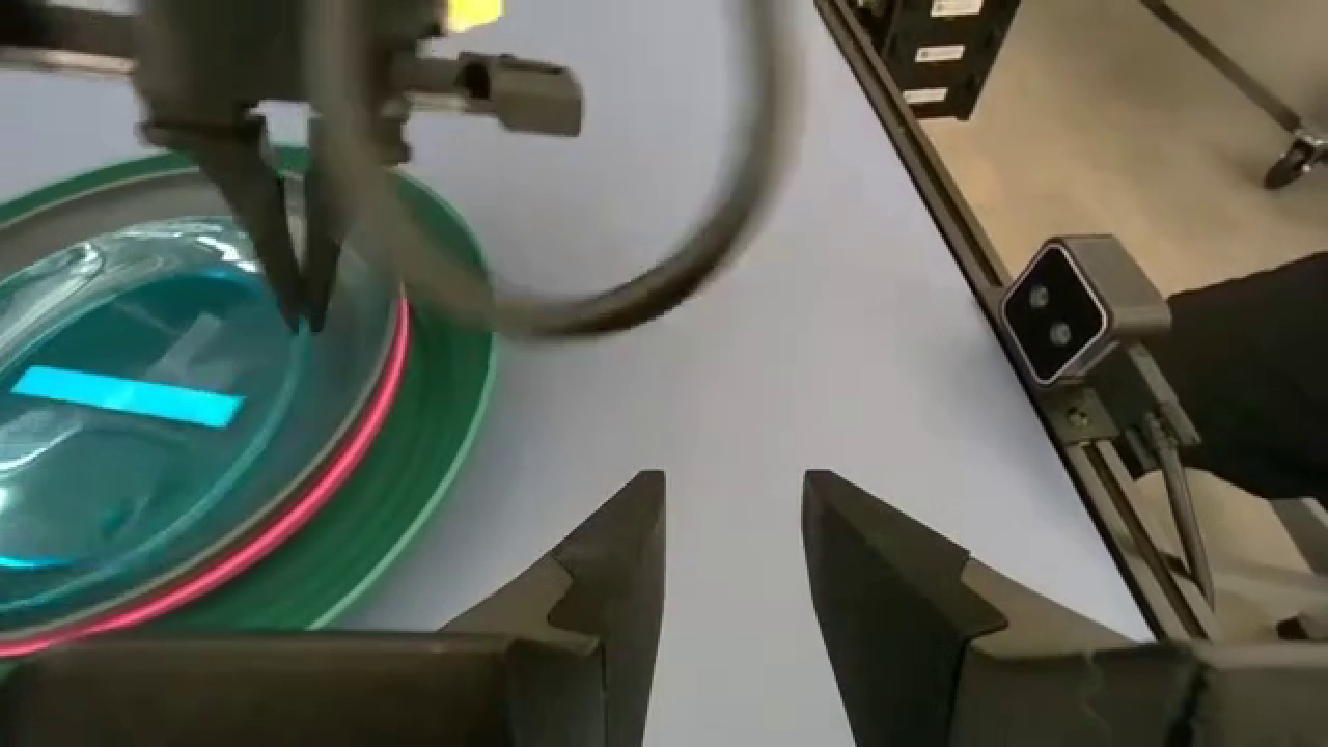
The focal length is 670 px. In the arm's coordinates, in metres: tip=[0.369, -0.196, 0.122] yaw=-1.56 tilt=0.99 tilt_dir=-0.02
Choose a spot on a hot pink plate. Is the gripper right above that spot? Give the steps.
Hot pink plate: pixel (370, 407)
Spot straight below the gripper: (689, 679)
Offset right in the picture ~ -0.105 m
Offset up in the picture ~ 0.073 m
Picture right, in the arm's axes = (cos(yaw), sin(yaw)) = (cos(-1.56), sin(-1.56)) = (0.011, -1.000)
Picture up, in the arm's axes = (-sin(yaw), cos(yaw)) = (1.000, 0.011)
Move = offset right * picture right + offset up * picture up = -0.105 * (0.011, -1.000) + 0.073 * (1.000, 0.011) = (0.072, 0.106) m
Goal = tip + move = (0.369, -0.196) + (0.072, 0.106) = (0.441, -0.090) m
Distance to move = sqrt(0.072**2 + 0.106**2) = 0.128 m
Lined up (within 0.02 m)? 0.128 >= 0.02, so no
